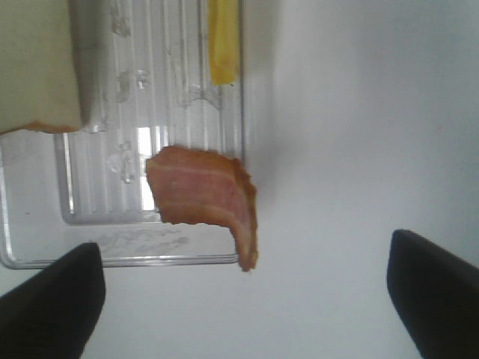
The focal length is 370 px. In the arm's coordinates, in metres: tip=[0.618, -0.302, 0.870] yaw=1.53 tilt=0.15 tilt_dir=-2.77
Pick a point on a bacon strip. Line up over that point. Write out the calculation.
Bacon strip: at (198, 186)
Spot straight below the gripper: (245, 189)
Offset right in the image ≈ -0.031 m
Offset up in the image ≈ -0.008 m
Image right, in the arm's axes = (cos(yaw), sin(yaw)) = (cos(1.53), sin(1.53)) = (0.041, 0.999)
Image up, in the arm's axes = (-sin(yaw), cos(yaw)) = (-0.999, 0.041)
Move = offset right × image right + offset up × image up = -0.031 × (0.041, 0.999) + (-0.008) × (-0.999, 0.041) = (0.007, -0.031) m
Goal = tip + move = (0.618, -0.302) + (0.007, -0.031) = (0.625, -0.333) m
Length of the move = √(0.007² + (-0.031)²) = 0.032 m
Lined up already (within 0.02 m)? 0.032 ≥ 0.02, so no
